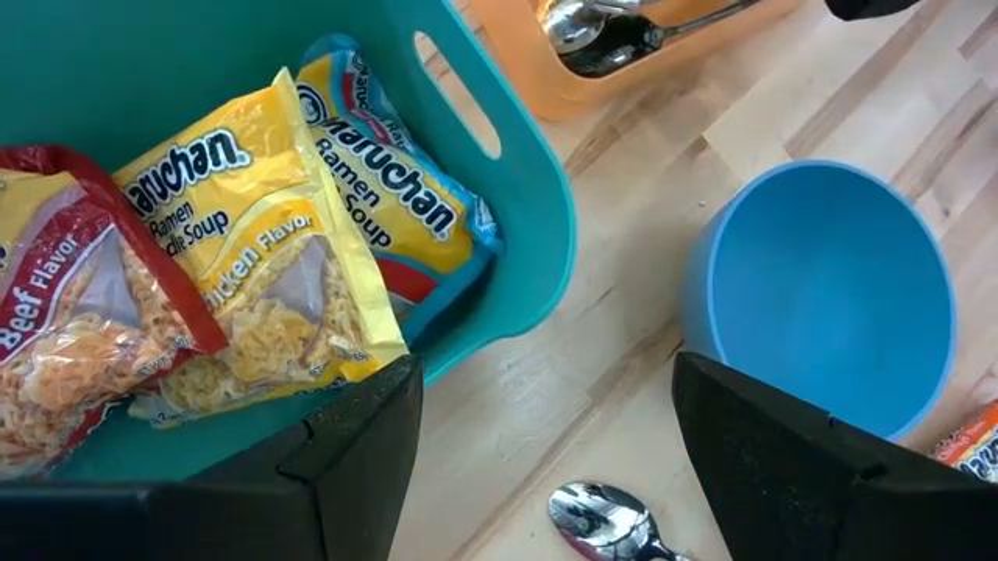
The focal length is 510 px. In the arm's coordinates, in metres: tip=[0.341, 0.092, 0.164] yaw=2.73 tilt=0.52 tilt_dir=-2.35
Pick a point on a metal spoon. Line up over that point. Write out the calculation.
Metal spoon: pixel (604, 522)
Going straight down, the gripper lands at: (457, 361)
Offset right in the image ≈ 0.083 m
Offset up in the image ≈ -0.090 m
Image right, in the arm's axes = (cos(yaw), sin(yaw)) = (cos(2.73), sin(2.73)) = (-0.916, 0.400)
Image up, in the arm's axes = (-sin(yaw), cos(yaw)) = (-0.400, -0.916)
Move = offset right × image right + offset up × image up = 0.083 × (-0.916, 0.400) + (-0.090) × (-0.400, -0.916) = (-0.040, 0.116) m
Goal = tip + move = (0.341, 0.092) + (-0.040, 0.116) = (0.301, 0.208) m
Distance to move = √((-0.040)² + 0.116²) = 0.123 m
Lined up to begin with (within 0.02 m)? 0.123 ≥ 0.02, so no
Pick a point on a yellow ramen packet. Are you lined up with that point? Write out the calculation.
Yellow ramen packet: pixel (230, 189)
Going straight down, the gripper lands at: (457, 361)
Offset right in the image ≈ -0.096 m
Offset up in the image ≈ 0.065 m
Image right, in the arm's axes = (cos(yaw), sin(yaw)) = (cos(2.73), sin(2.73)) = (-0.916, 0.400)
Image up, in the arm's axes = (-sin(yaw), cos(yaw)) = (-0.400, -0.916)
Move = offset right × image right + offset up × image up = -0.096 × (-0.916, 0.400) + 0.065 × (-0.400, -0.916) = (0.062, -0.098) m
Goal = tip + move = (0.341, 0.092) + (0.062, -0.098) = (0.403, -0.006) m
Distance to move = √(0.062² + (-0.098)²) = 0.116 m
Lined up (within 0.02 m)? 0.116 ≥ 0.02, so no
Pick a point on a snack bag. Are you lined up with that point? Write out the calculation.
Snack bag: pixel (424, 220)
Going straight down, the gripper lands at: (457, 361)
Offset right in the image ≈ -0.023 m
Offset up in the image ≈ 0.063 m
Image right, in the arm's axes = (cos(yaw), sin(yaw)) = (cos(2.73), sin(2.73)) = (-0.916, 0.400)
Image up, in the arm's axes = (-sin(yaw), cos(yaw)) = (-0.400, -0.916)
Move = offset right × image right + offset up × image up = -0.023 × (-0.916, 0.400) + 0.063 × (-0.400, -0.916) = (-0.004, -0.067) m
Goal = tip + move = (0.341, 0.092) + (-0.004, -0.067) = (0.337, 0.025) m
Distance to move = √((-0.004)² + (-0.067)²) = 0.067 m
Lined up (within 0.02 m)? 0.067 ≥ 0.02, so no
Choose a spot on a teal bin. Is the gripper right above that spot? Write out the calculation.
Teal bin: pixel (122, 67)
Going straight down, the gripper lands at: (457, 361)
Offset right in the image ≈ -0.141 m
Offset up in the image ≈ 0.114 m
Image right, in the arm's axes = (cos(yaw), sin(yaw)) = (cos(2.73), sin(2.73)) = (-0.916, 0.400)
Image up, in the arm's axes = (-sin(yaw), cos(yaw)) = (-0.400, -0.916)
Move = offset right × image right + offset up × image up = -0.141 × (-0.916, 0.400) + 0.114 × (-0.400, -0.916) = (0.084, -0.161) m
Goal = tip + move = (0.341, 0.092) + (0.084, -0.161) = (0.425, -0.069) m
Distance to move = √(0.084² + (-0.161)²) = 0.182 m
Lined up (within 0.02 m)? 0.182 ≥ 0.02, so no
